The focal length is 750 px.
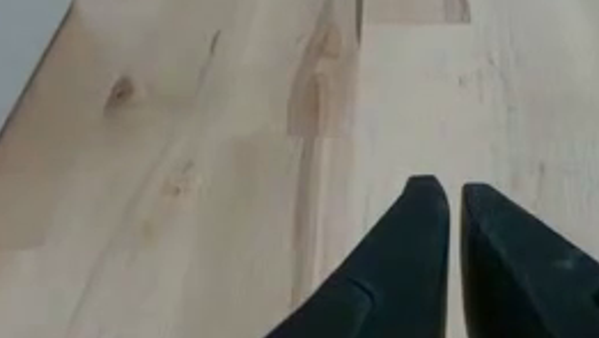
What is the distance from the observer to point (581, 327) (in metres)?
0.06

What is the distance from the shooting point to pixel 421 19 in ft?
0.95

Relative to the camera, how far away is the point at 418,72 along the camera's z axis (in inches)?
10.57

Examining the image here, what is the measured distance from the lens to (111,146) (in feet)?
0.83

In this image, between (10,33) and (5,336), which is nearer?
(5,336)

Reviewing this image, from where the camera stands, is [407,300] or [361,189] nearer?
[407,300]

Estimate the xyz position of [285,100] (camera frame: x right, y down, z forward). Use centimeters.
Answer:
(-0.4, -2.5, 26.3)

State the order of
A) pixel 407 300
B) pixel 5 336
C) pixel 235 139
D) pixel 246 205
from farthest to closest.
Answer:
1. pixel 235 139
2. pixel 246 205
3. pixel 5 336
4. pixel 407 300

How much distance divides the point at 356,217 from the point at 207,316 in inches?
2.02

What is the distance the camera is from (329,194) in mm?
232

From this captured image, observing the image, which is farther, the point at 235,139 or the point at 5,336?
the point at 235,139

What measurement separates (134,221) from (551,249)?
169 millimetres

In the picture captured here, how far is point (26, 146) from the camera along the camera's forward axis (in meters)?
0.26

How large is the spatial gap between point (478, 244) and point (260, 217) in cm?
14.3

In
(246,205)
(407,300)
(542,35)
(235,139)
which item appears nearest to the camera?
(407,300)

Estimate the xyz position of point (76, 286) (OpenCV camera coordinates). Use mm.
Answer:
(-60, 31, 217)

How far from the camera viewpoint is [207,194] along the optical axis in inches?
9.29

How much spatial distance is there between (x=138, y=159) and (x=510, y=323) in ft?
0.61

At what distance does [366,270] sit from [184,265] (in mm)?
146

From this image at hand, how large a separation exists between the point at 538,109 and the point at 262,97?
9.6cm

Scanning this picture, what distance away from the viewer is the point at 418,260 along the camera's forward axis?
0.261 ft

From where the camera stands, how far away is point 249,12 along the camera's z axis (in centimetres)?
30.1

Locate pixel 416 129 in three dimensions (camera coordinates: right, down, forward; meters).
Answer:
(0.040, -0.013, 0.248)
